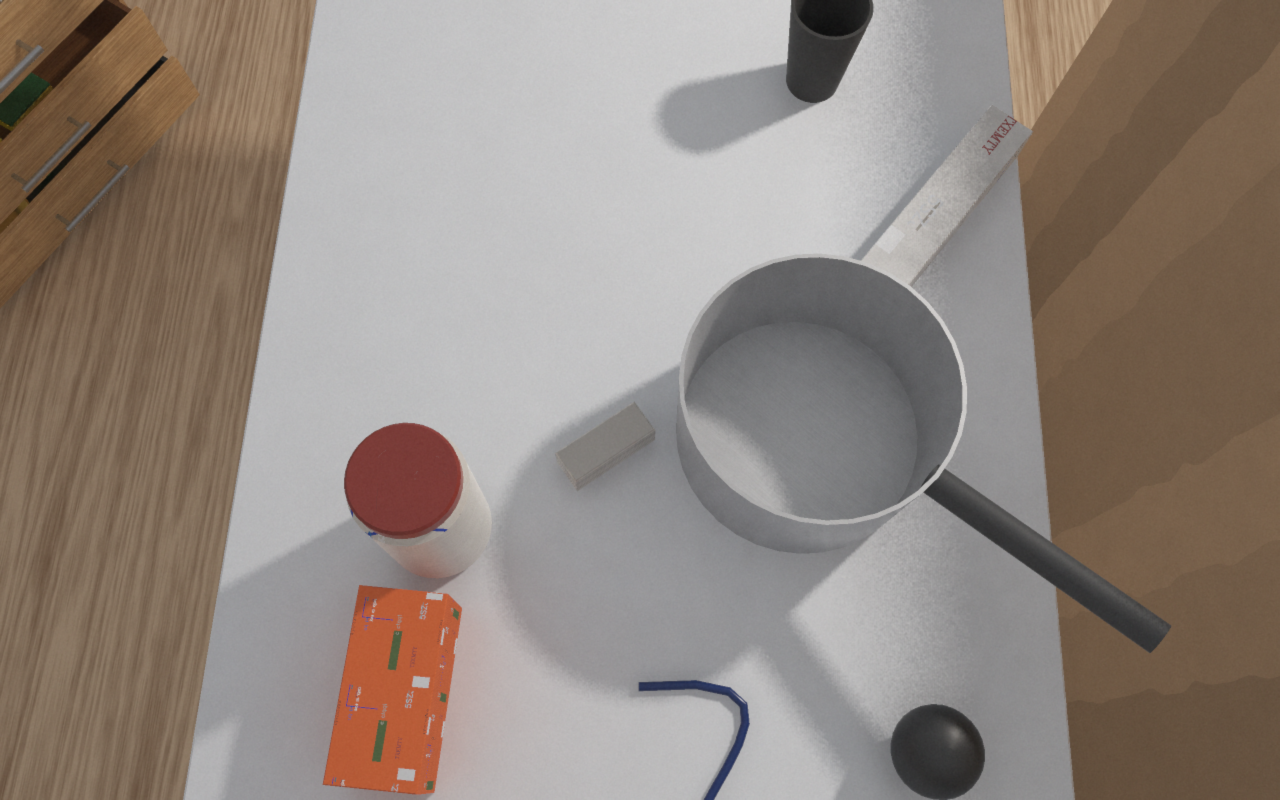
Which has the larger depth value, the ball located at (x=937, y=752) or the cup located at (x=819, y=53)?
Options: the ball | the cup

the cup

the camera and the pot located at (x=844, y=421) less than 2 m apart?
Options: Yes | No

Yes

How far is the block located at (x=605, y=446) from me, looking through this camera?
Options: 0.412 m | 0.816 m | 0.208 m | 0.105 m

0.816 m

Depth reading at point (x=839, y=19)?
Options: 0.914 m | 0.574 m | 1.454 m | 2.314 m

0.914 m

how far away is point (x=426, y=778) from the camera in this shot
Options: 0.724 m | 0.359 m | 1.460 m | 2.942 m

0.724 m

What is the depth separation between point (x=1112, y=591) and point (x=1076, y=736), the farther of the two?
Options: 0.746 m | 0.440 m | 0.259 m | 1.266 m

0.746 m

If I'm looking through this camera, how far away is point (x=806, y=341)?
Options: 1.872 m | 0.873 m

0.873 m

